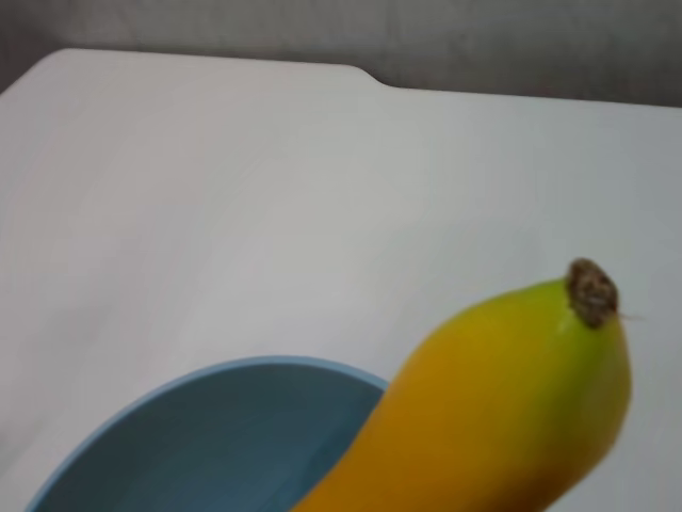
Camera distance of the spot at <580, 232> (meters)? The spot at <580, 232> sits about 0.367 m away.
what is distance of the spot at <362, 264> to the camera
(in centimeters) About 39.6 cm.
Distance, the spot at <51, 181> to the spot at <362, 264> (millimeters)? Roughly 319 mm in a straight line.
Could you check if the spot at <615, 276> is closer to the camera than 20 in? yep
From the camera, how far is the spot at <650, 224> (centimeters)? Close to 35.7 cm.
